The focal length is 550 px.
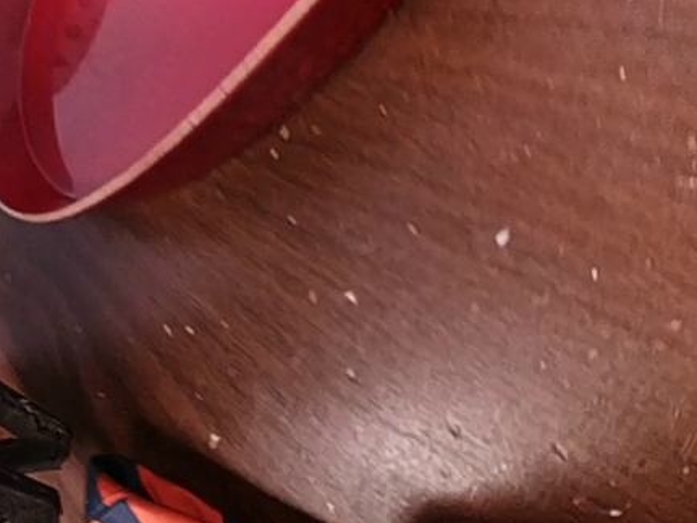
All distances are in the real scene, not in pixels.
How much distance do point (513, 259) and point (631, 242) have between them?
0.022 meters

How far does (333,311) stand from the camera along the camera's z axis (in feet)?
0.385

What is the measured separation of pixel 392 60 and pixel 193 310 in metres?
0.082

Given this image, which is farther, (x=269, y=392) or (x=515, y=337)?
(x=269, y=392)

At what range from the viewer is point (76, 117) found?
20.1 cm

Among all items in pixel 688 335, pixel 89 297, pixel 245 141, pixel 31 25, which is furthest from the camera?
pixel 31 25

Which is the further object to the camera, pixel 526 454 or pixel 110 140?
pixel 110 140

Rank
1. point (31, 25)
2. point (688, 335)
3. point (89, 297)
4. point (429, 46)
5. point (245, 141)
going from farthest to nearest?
point (31, 25)
point (89, 297)
point (245, 141)
point (429, 46)
point (688, 335)

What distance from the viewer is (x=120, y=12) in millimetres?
195

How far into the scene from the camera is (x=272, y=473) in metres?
0.122

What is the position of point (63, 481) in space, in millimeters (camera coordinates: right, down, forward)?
(-109, 85, 181)

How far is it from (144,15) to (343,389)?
0.156 metres

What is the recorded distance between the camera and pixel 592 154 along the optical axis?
9.0cm

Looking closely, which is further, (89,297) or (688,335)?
(89,297)

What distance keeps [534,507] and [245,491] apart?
0.072 metres

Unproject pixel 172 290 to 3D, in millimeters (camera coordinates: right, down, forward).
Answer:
(-50, 8, 150)

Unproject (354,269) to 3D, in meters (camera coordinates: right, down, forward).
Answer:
(0.001, 0.002, 0.116)

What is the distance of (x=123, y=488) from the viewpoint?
130mm

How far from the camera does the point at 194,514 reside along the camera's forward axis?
0.425ft

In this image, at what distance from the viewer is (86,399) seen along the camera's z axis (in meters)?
0.174

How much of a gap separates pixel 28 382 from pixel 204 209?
132mm

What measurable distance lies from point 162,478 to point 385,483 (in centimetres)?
7.6

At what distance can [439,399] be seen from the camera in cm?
10.1
